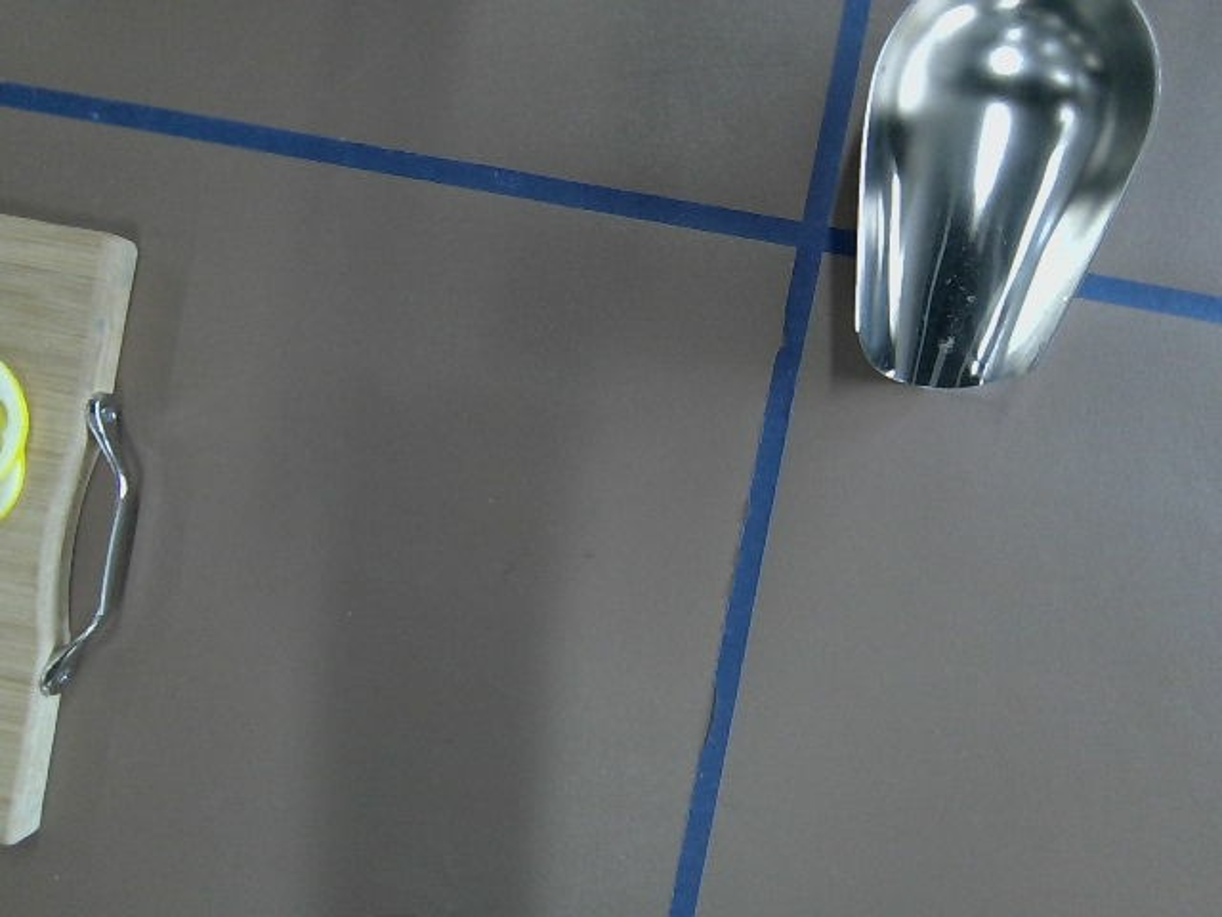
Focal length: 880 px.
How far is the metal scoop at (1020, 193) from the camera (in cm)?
30.6
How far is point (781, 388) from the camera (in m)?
0.35
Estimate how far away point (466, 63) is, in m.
0.35
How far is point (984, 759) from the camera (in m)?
0.35
